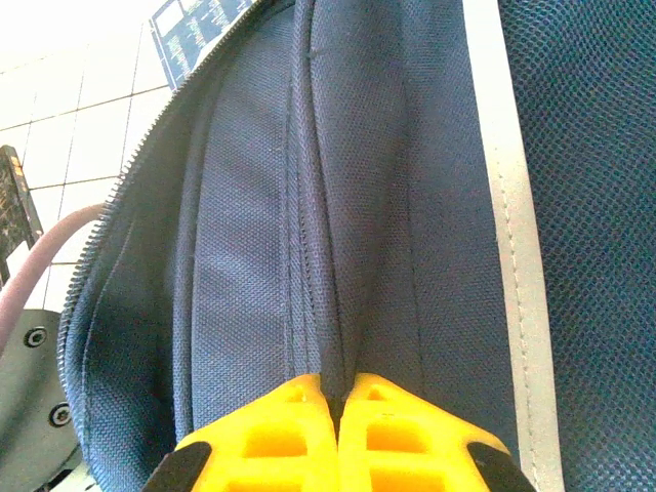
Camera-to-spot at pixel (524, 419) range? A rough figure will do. In this image, the depth of the spot at pixel (524, 419) is roughly 0.09 meters.
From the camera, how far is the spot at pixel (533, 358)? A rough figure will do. Looking through the camera, the spot at pixel (533, 358) is about 0.09 meters away.
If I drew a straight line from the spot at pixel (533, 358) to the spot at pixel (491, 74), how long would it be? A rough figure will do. The spot at pixel (491, 74) lies at a distance from the spot at pixel (533, 358) of about 0.07 meters.
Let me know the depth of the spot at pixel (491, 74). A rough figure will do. The spot at pixel (491, 74) is at a depth of 0.10 meters.
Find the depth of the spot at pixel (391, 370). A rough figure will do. From the lens, the spot at pixel (391, 370) is about 0.10 meters away.
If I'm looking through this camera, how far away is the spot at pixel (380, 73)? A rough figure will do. In camera coordinates, the spot at pixel (380, 73) has a depth of 0.10 meters.
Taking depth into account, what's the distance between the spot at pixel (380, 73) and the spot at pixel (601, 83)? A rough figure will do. The spot at pixel (380, 73) and the spot at pixel (601, 83) are 0.05 meters apart.
